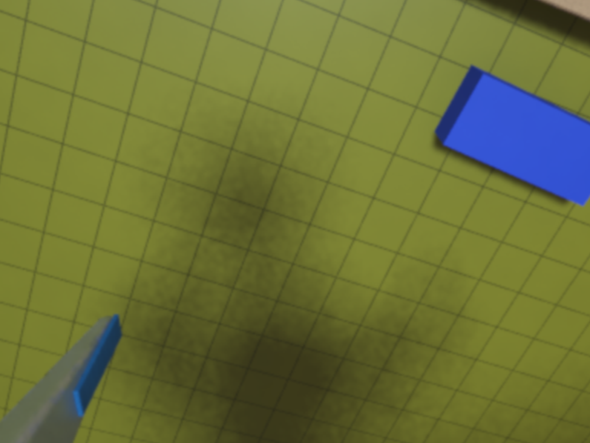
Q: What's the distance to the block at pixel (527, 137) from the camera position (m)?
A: ~0.260 m
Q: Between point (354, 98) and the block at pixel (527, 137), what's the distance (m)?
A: ~0.077 m
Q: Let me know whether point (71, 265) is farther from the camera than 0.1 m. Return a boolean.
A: True
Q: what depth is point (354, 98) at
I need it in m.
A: ~0.270 m
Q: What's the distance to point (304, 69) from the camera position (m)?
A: ~0.264 m
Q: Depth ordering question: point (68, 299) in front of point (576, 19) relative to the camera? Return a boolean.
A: False
